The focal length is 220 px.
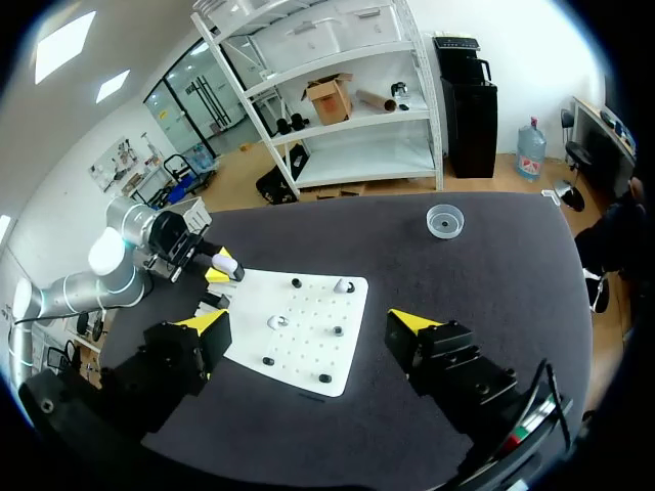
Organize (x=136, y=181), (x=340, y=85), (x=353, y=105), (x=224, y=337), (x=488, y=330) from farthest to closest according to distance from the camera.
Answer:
(x=136, y=181) > (x=353, y=105) > (x=340, y=85) > (x=488, y=330) > (x=224, y=337)

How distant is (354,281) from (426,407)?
192 millimetres

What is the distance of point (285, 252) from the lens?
0.384 metres

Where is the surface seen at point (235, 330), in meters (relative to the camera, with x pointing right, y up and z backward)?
(-0.123, -0.144, -0.301)

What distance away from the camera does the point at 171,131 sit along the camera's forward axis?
3.507m

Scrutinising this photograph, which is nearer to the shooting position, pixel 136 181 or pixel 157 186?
pixel 136 181

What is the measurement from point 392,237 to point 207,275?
312mm

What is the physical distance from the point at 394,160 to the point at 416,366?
1.617 m

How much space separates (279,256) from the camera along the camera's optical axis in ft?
1.248

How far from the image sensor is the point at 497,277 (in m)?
0.206

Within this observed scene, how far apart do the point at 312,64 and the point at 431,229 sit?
3.664 ft

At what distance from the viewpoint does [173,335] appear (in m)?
0.062

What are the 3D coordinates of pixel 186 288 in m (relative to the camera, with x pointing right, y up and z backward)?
(-0.291, -0.115, -0.423)

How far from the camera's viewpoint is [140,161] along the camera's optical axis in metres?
3.126

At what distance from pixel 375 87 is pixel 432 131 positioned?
0.612 m

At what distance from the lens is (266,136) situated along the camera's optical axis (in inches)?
55.09

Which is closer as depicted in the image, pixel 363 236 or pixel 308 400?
pixel 308 400

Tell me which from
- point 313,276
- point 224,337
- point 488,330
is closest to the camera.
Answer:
point 224,337

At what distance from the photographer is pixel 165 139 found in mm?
3587

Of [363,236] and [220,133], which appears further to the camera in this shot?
[220,133]

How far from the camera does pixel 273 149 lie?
4.882ft

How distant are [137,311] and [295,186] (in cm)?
148.7

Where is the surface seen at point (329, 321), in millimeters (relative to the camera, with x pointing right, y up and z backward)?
(18, -107, -263)
